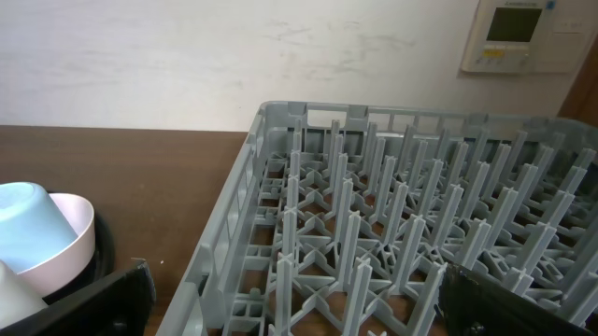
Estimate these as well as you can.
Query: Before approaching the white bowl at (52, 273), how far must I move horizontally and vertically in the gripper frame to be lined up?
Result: 220 mm left / 129 mm down
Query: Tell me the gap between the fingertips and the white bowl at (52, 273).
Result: 288 mm
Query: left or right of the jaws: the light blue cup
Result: left
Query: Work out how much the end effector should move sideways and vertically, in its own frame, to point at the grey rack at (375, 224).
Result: 94 mm right / 146 mm down
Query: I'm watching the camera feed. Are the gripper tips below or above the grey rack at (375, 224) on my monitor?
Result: below
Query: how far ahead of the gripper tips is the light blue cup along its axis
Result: 143 mm
